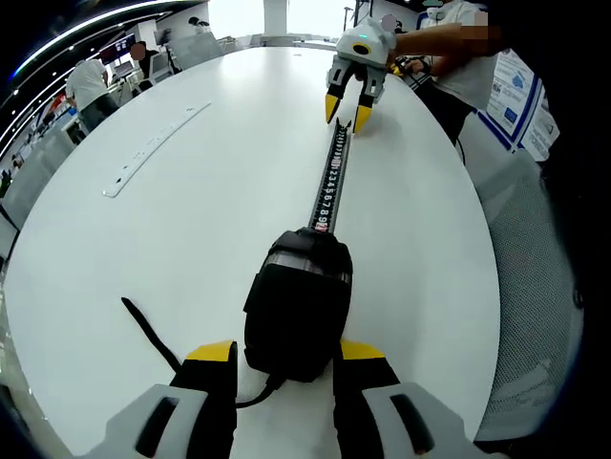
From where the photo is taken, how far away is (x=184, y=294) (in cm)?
16.1

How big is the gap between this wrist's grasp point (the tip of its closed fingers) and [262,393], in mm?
63

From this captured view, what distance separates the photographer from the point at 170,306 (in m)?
0.154

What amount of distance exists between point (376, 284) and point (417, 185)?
0.169 metres

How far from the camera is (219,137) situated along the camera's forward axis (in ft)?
0.907

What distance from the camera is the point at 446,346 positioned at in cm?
13.8

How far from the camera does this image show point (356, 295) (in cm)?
16.6

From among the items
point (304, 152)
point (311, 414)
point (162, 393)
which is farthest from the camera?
point (304, 152)

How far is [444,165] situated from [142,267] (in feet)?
1.573

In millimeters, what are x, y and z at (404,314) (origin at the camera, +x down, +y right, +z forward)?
(66, 102, 157)

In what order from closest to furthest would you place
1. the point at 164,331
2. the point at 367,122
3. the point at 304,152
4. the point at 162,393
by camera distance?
1. the point at 162,393
2. the point at 164,331
3. the point at 304,152
4. the point at 367,122

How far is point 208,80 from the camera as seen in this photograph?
48.3cm

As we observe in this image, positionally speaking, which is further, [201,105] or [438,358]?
[201,105]

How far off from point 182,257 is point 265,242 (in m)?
0.085

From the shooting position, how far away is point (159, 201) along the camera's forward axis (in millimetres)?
212

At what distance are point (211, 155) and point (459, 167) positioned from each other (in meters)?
0.453

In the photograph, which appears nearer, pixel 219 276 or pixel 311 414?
pixel 311 414

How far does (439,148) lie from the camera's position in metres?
0.306

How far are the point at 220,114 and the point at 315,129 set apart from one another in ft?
0.643

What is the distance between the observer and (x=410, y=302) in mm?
163

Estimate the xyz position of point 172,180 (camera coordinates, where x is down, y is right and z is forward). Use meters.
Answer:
(-0.084, -0.163, 0.230)

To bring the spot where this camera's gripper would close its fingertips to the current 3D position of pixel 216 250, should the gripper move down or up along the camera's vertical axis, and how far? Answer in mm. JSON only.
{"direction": "up", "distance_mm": 51}

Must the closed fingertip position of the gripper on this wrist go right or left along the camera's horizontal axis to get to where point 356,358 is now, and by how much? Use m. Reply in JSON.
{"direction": "right", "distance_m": 0.027}

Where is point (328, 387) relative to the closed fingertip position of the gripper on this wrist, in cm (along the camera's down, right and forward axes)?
(5.7, 2.5, 1.3)

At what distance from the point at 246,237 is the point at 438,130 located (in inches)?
20.91

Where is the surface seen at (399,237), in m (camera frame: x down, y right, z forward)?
(-0.005, 0.114, 0.196)

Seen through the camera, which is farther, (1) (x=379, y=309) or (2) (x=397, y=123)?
(2) (x=397, y=123)
